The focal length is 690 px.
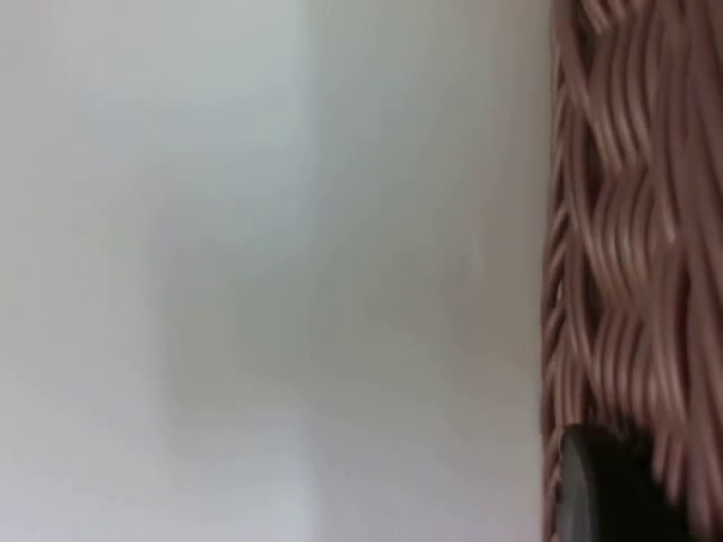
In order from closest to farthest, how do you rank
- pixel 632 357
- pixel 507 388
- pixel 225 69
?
pixel 632 357, pixel 225 69, pixel 507 388

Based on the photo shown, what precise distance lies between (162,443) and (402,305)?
5.4 cm

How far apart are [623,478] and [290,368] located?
6.7cm

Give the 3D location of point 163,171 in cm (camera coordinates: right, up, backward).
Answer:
(-3.7, 2.0, -12.6)

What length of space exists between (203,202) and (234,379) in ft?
0.112

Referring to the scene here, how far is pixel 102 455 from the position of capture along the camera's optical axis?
12.6 cm

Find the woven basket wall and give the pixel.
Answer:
(633, 226)

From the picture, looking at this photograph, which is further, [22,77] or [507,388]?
[507,388]

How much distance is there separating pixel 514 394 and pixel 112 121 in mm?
99

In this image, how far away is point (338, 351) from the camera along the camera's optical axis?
140 mm

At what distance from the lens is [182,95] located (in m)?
0.127

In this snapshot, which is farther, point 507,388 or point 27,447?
point 507,388

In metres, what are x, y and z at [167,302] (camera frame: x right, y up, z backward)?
(-0.036, -0.003, -0.128)

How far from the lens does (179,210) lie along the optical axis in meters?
0.127

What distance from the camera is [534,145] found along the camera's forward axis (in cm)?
15.2

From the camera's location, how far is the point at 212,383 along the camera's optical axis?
0.431 feet

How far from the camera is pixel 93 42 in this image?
12.1 cm

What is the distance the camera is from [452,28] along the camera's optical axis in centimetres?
14.4
